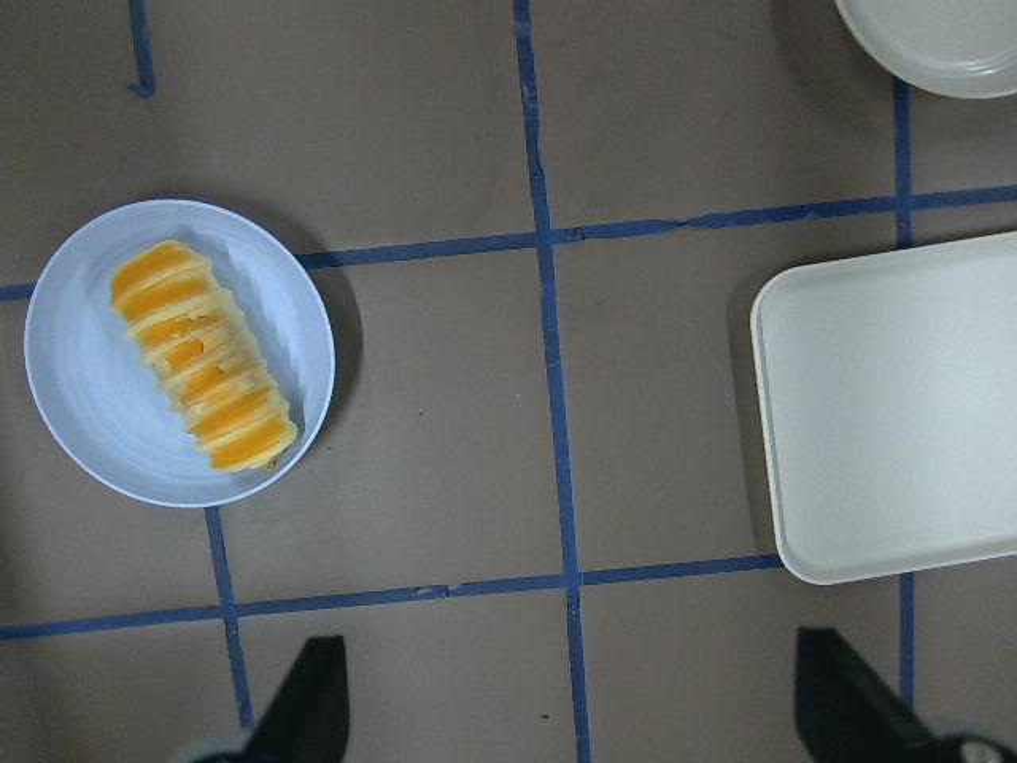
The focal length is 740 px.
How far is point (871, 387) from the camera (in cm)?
50.3
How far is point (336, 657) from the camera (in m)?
0.140
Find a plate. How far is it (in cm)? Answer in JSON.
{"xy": [104, 409], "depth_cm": 50.2}
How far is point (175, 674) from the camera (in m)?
0.537
